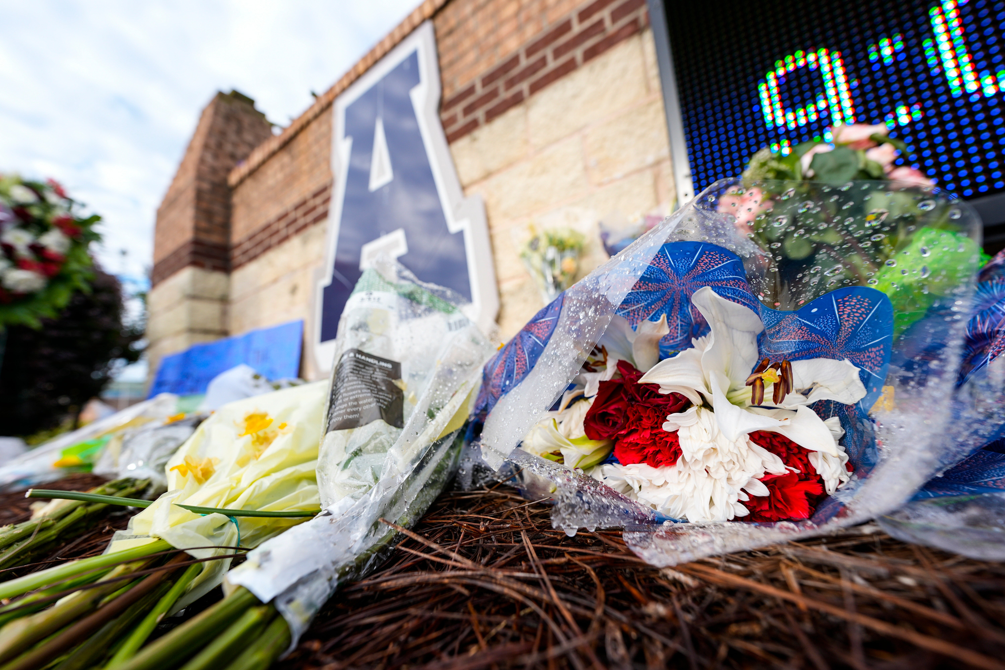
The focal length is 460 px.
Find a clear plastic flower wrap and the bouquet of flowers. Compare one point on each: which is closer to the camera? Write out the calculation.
Clear plastic flower wrap: pixel (378, 439), depth ≈ 45.0 cm
Bouquet of flowers: pixel (750, 366), depth ≈ 36.4 cm
Compare the depths: 36.4 < 45.0
Closer: bouquet of flowers
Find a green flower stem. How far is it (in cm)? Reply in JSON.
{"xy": [149, 502], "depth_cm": 36.3}
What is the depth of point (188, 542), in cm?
36.1
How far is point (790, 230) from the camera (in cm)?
36.6
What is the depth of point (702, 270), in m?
0.362
